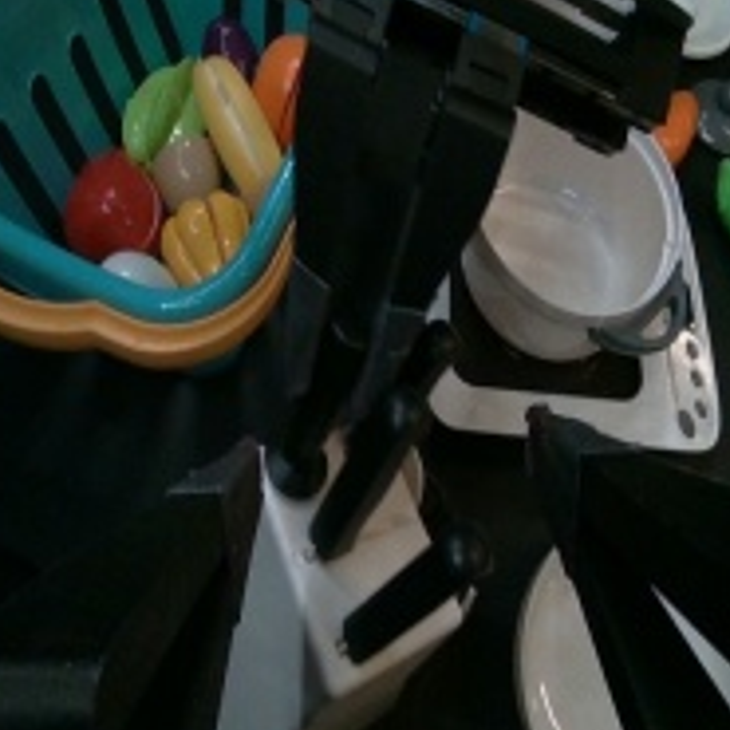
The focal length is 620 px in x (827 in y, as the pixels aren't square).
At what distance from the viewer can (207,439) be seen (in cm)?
36.3

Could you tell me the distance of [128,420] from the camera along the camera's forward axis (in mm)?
363

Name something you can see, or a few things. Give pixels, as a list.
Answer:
- white knife block (321, 657)

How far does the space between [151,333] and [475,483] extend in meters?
0.196

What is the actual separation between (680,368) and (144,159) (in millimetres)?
362

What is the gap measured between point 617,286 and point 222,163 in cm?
25.7

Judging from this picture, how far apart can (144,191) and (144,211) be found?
10 millimetres

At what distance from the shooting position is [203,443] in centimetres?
36.2

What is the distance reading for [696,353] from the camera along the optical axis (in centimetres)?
41.8

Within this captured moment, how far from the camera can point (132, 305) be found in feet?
0.935

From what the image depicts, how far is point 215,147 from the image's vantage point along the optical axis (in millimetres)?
385

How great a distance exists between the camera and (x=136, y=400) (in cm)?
36.7

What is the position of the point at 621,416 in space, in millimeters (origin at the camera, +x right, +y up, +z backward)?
(164, -25, -389)

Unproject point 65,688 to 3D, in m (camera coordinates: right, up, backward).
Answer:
(-0.034, -0.027, -0.070)

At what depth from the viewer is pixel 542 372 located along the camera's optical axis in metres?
0.400
